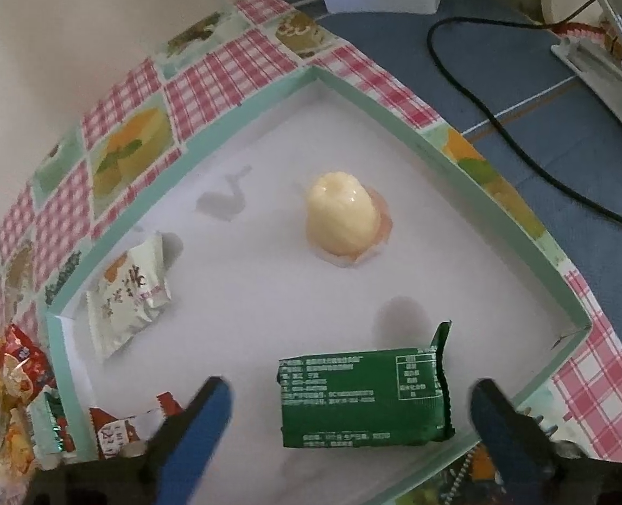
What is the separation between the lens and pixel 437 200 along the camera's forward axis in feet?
0.562

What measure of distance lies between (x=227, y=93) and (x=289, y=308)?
0.211 metres

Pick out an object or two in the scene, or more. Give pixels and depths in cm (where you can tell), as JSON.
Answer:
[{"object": "white snack pack", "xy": [130, 293], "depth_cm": 19.4}, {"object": "green pack", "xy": [363, 399], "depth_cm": 12.3}, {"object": "black cable", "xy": [531, 161]}, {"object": "brown pack", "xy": [116, 432], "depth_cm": 15.6}, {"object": "pale heart-shaped jelly", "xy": [342, 217], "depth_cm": 15.2}, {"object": "stand", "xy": [602, 84]}]

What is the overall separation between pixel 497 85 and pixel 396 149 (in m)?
0.103

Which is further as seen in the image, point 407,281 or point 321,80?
point 321,80

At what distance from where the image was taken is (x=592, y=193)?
145mm

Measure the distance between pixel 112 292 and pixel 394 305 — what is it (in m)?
0.186

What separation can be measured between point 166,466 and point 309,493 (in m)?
0.109

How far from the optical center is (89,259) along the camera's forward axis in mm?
217

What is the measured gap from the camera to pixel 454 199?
16.6 cm

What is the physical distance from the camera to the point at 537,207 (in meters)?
0.155

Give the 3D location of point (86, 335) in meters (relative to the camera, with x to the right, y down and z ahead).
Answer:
(-0.187, 0.061, 0.224)

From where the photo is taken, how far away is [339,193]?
14.9 centimetres

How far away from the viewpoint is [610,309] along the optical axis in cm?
12.1

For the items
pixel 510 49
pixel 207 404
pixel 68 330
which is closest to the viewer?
pixel 207 404

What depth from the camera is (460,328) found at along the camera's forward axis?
0.473 feet

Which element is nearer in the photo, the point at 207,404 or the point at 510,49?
the point at 207,404

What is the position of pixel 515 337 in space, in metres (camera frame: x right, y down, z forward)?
(0.097, 0.039, 0.133)
